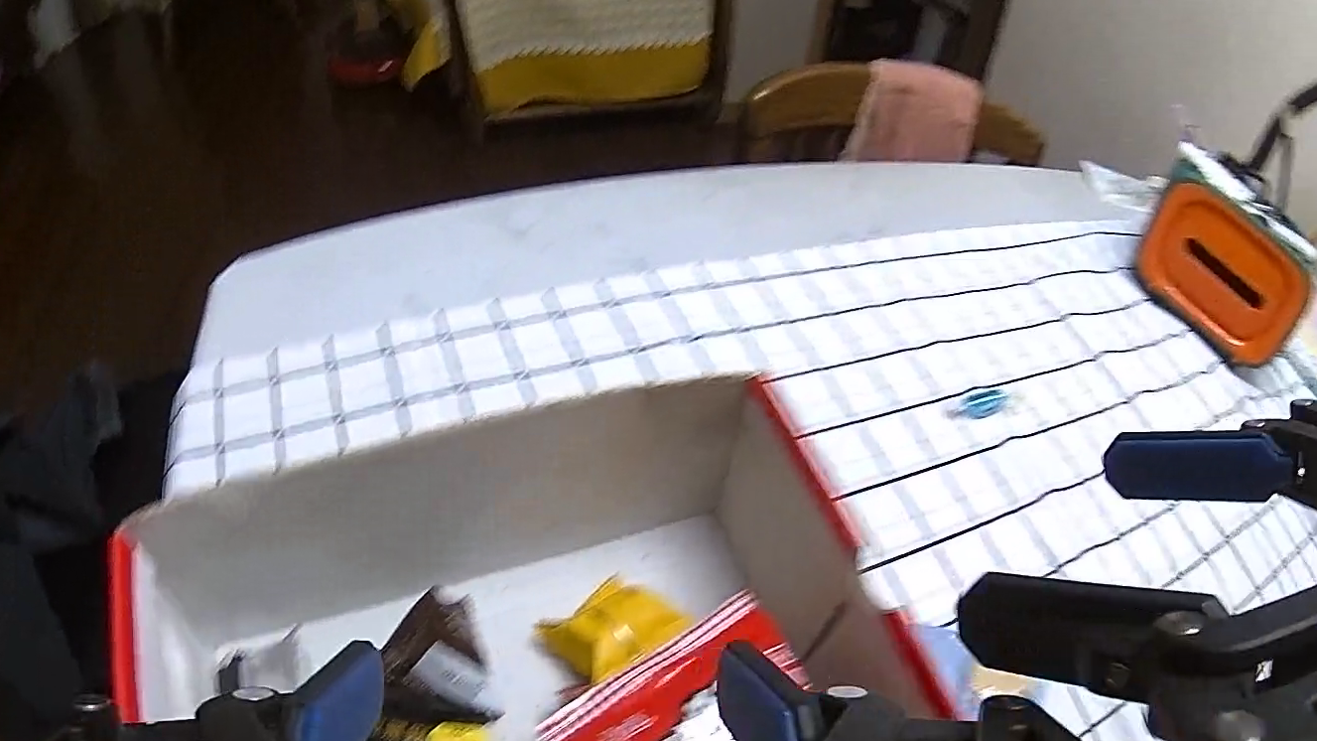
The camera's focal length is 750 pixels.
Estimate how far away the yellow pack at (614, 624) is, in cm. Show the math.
Actual size ~ 5.4 cm
Endpoints: (560, 659), (661, 596)
Size in pixels = sqrt((661 - 560)**2 + (659 - 596)**2) = 119 px
Depth = focal length * actual size / size in pixels = 750 * 5.4 / 119 = 34.0 cm
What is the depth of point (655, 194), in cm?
58.3
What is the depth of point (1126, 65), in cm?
78.1
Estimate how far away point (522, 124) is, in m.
1.981
